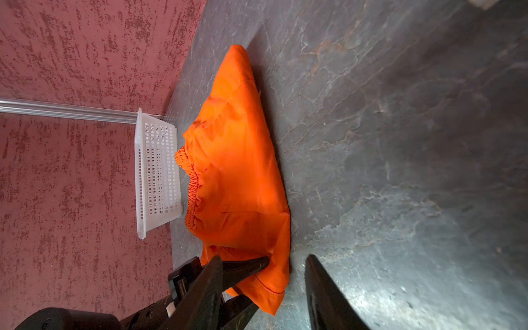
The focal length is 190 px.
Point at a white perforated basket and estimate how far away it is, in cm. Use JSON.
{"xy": [158, 195], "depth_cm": 51.7}
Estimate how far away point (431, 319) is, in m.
0.113
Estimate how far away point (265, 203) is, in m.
0.212
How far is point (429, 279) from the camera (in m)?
0.114
